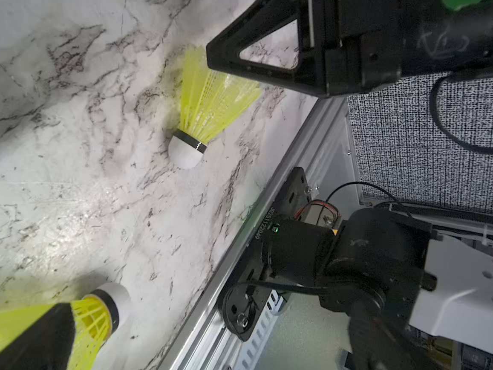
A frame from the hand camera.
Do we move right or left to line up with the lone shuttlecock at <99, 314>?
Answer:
Left
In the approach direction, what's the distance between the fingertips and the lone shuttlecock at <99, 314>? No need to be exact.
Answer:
~38 millimeters
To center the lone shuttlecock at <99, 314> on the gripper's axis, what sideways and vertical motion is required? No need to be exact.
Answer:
57 millimeters left, 53 millimeters down
